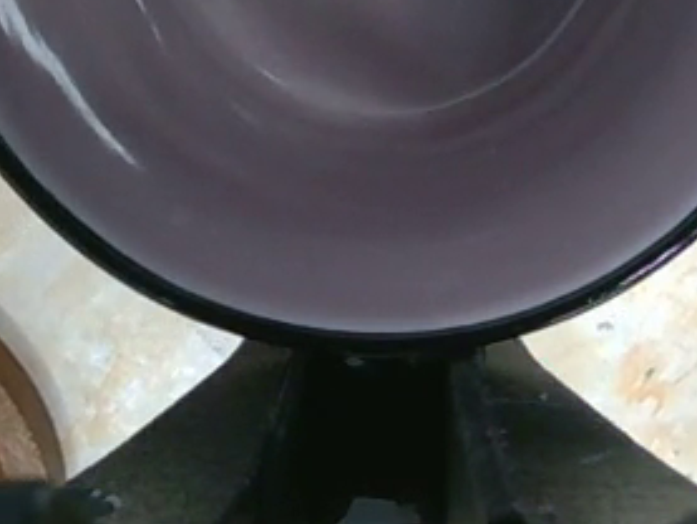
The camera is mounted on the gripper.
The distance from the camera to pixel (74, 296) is 0.23 metres.
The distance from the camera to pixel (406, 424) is 0.12 metres.
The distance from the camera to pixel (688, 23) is 0.11 metres.
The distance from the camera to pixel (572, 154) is 0.12 metres.
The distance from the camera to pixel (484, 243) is 0.12 metres.
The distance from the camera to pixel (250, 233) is 0.12 metres.
